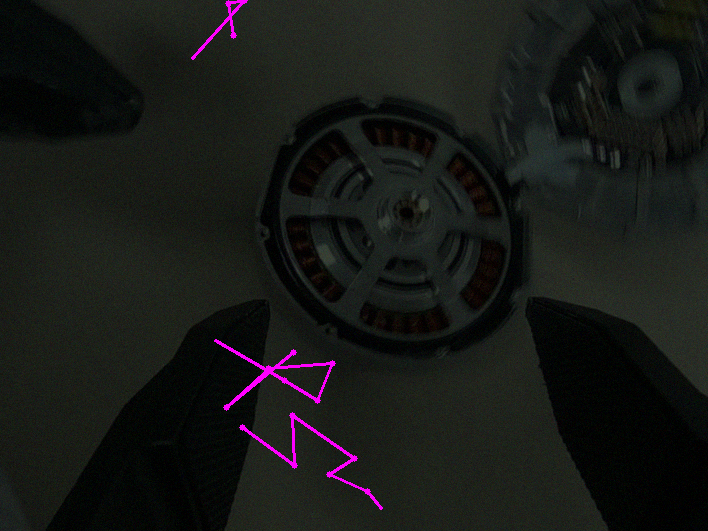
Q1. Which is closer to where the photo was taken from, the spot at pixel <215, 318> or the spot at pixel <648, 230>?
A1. Pretty sure it's the spot at pixel <215, 318>.

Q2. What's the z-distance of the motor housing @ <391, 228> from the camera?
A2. 143 millimeters.

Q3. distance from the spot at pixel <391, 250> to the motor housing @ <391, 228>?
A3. Estimated: 8 millimeters.

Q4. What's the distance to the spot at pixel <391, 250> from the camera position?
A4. Close to 140 millimeters.

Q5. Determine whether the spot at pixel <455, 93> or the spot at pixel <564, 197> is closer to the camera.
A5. Pretty sure it's the spot at pixel <564, 197>.

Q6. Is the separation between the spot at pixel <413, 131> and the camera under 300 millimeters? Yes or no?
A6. yes

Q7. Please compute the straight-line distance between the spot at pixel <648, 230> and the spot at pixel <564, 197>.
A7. It's about 26 millimeters.

